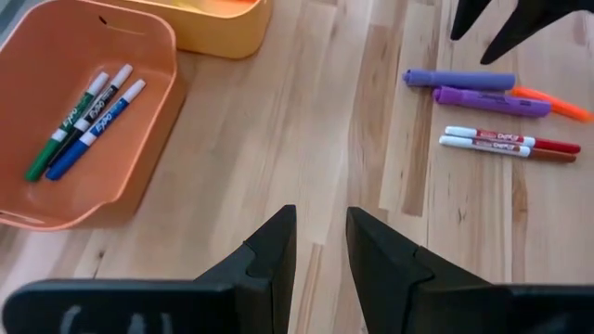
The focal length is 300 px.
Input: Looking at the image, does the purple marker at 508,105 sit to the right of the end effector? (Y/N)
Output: Y
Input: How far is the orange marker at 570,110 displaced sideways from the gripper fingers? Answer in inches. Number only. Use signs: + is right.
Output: 11.4
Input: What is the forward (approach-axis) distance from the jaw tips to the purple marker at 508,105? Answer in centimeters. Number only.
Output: 23.2
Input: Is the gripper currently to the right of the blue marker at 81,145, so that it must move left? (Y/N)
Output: Y
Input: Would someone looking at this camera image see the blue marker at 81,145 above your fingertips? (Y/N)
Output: Y
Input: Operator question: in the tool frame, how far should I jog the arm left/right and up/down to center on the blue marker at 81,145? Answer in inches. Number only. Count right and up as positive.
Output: (-9.2, -1.0)
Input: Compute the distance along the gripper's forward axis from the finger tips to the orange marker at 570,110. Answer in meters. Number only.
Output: 0.236
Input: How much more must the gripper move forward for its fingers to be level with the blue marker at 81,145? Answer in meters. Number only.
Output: 0.198
